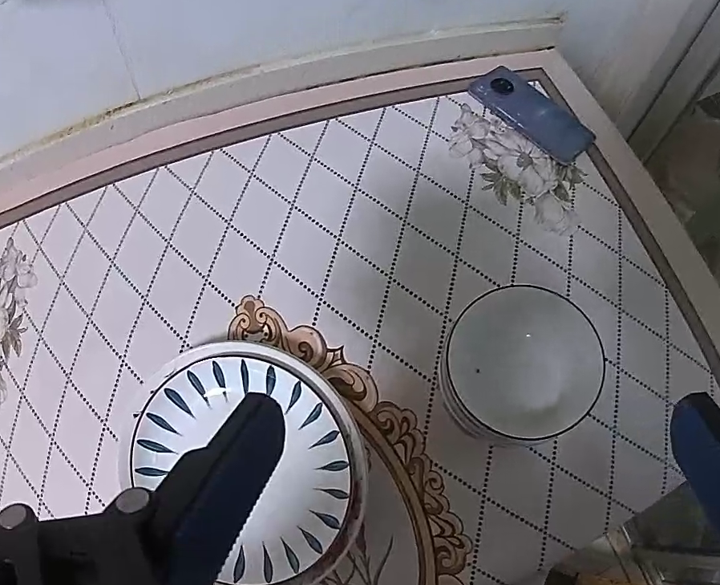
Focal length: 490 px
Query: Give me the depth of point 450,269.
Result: around 17.7 inches
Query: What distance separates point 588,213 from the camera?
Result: around 18.6 inches
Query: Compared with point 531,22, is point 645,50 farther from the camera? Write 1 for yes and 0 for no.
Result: 0
